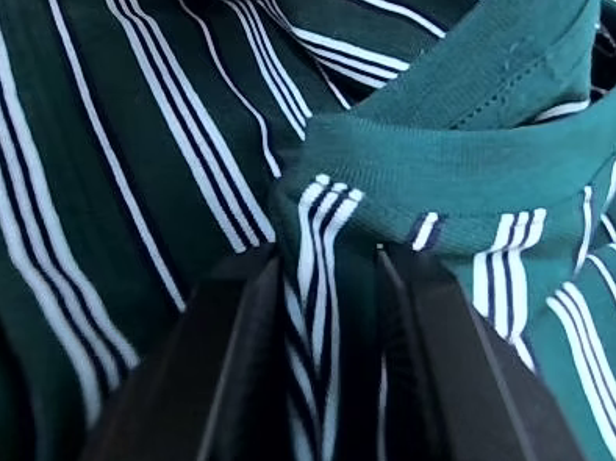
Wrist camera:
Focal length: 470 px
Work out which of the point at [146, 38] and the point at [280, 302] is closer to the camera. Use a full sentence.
Checking the point at [146, 38] against the point at [280, 302], the one with less depth is the point at [280, 302].
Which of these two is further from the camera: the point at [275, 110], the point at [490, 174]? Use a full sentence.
Of the point at [275, 110] and the point at [490, 174], the more distant from the viewpoint is the point at [275, 110].
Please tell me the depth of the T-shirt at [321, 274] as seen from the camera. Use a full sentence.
The distance between the lens and the T-shirt at [321, 274] is 8.7 cm.
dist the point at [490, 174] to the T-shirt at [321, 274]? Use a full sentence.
The vector from the point at [490, 174] to the T-shirt at [321, 274] has a length of 4.1 cm.
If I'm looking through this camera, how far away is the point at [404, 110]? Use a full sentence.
The point at [404, 110] appears at a camera distance of 10.0 cm.
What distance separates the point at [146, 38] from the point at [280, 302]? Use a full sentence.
The point at [146, 38] and the point at [280, 302] are 10.4 cm apart.
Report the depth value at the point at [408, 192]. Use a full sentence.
The z-distance from the camera to the point at [408, 192] is 9.0 cm.
